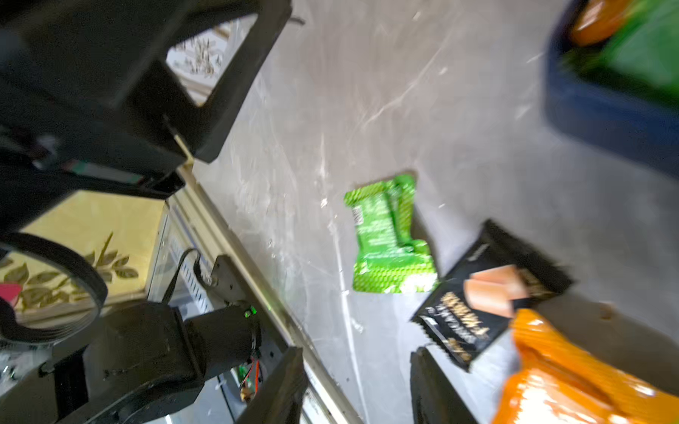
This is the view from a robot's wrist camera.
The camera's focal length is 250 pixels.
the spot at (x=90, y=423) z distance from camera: 18 centimetres
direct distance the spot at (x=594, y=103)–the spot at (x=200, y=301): 45 centimetres
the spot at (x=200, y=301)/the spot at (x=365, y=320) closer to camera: The spot at (x=365, y=320)
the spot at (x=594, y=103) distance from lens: 9 centimetres
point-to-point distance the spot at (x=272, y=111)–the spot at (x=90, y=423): 28 centimetres
